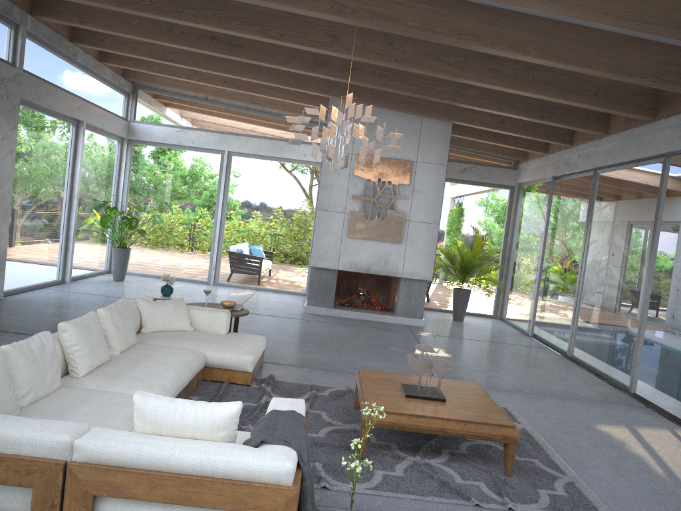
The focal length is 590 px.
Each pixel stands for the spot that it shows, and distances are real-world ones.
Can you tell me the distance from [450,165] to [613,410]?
21.9 ft

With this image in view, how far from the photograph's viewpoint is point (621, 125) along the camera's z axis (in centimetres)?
750

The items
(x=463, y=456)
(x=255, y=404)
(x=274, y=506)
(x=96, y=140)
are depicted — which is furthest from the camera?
(x=96, y=140)

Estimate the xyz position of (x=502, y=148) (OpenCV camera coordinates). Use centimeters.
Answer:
(307, -202, 1118)

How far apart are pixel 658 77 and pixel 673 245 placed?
31.4 feet

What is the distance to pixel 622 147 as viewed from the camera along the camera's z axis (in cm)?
744

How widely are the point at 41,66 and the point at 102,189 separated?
308 centimetres

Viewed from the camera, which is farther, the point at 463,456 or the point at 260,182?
the point at 260,182

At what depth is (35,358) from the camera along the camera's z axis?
3.42 m

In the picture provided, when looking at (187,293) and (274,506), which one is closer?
(274,506)

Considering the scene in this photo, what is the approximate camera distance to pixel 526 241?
1091cm

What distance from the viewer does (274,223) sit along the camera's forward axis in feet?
38.7

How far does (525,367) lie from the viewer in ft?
24.7

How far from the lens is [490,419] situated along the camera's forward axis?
157 inches

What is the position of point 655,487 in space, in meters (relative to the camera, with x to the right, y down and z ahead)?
(2.18, 1.60, 4.08)

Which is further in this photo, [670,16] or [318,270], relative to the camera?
[318,270]

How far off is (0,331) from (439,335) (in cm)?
593

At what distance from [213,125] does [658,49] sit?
830 cm

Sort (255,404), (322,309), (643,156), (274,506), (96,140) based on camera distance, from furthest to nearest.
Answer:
(96,140), (322,309), (643,156), (255,404), (274,506)

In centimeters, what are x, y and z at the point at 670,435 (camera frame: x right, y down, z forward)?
(298, 163, 533)

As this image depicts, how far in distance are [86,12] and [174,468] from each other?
23.4 feet

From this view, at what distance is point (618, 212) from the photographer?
764 centimetres

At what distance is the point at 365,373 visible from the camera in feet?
15.8
